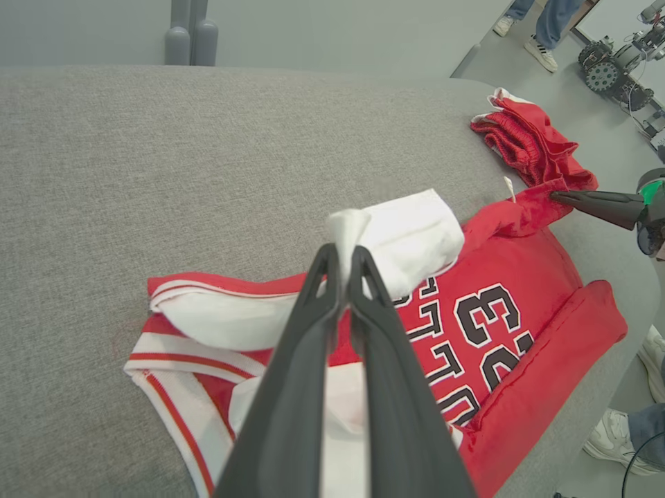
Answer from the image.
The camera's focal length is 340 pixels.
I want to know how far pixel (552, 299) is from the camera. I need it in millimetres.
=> 340
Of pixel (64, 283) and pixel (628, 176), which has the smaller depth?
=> pixel (64, 283)
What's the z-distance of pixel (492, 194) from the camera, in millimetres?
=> 391
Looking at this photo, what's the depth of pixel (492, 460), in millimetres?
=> 225
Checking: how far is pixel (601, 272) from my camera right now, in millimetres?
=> 426
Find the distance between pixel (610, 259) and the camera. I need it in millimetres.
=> 454
